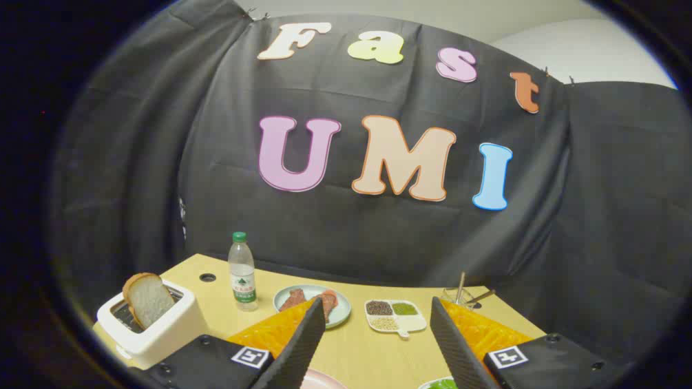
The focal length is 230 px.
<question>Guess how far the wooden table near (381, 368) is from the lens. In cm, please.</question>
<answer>31.6 cm</answer>
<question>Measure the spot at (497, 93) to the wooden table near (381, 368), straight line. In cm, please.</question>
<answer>122.8 cm</answer>
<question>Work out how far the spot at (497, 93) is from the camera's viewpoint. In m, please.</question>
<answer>0.774 m</answer>
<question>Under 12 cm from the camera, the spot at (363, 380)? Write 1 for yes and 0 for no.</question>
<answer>0</answer>
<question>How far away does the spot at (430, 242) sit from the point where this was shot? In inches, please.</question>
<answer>31.7 in</answer>
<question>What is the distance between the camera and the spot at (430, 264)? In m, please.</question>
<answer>0.807 m</answer>
